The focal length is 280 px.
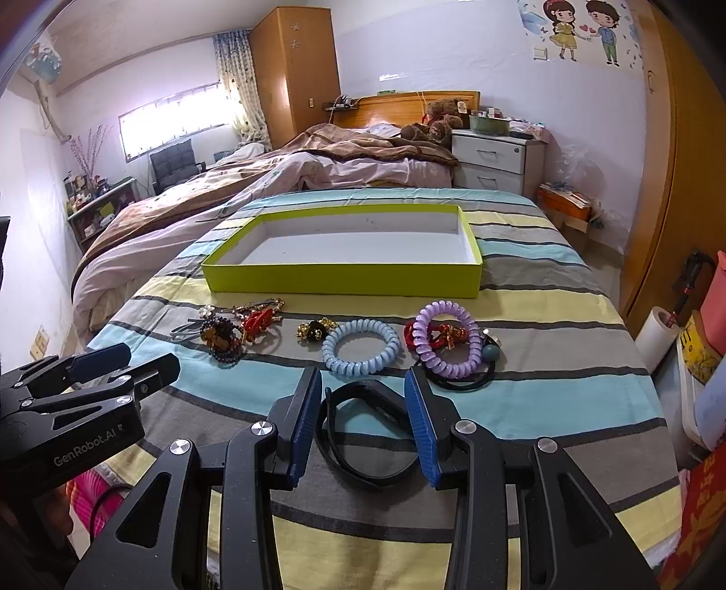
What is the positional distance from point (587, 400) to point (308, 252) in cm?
31.5

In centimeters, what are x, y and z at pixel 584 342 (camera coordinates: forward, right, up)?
(17.1, 18.0, -3.1)

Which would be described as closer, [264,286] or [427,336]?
[427,336]

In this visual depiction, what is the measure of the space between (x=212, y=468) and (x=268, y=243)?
1.112 feet

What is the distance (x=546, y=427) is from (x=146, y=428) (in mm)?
274

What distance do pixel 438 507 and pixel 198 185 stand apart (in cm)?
175.5

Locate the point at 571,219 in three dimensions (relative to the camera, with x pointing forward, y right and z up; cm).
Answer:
(108.5, 107.9, 43.8)

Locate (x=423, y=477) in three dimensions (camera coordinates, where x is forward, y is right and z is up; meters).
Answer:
(0.121, 0.032, -0.088)

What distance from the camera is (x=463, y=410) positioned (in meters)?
0.15

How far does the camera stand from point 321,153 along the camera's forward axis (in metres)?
1.02

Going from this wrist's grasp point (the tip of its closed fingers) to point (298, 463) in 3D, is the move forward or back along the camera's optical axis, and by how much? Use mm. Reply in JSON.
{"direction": "back", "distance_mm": 58}

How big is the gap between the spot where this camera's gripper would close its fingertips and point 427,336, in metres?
0.07

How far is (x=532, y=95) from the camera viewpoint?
40.76 inches

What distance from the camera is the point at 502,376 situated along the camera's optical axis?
16.5 cm

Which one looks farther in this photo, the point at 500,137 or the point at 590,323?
the point at 500,137

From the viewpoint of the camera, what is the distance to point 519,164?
0.99 m

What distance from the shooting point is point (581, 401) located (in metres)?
0.14

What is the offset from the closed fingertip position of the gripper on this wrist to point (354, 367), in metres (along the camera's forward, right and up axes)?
(0.049, -0.005, -0.004)

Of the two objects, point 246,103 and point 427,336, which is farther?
point 246,103

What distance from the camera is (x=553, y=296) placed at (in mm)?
218

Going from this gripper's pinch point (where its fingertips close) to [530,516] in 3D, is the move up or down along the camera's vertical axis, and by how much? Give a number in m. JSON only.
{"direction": "down", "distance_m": 0.021}

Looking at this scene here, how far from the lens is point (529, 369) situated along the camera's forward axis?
165 mm

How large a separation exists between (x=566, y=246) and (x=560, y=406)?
251 mm

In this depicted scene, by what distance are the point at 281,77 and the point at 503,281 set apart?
8.904 feet

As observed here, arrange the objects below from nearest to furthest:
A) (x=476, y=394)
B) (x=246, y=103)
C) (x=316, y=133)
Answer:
(x=476, y=394)
(x=316, y=133)
(x=246, y=103)

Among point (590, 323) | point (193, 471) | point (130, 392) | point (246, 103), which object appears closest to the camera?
point (193, 471)

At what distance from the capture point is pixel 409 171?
111.1cm
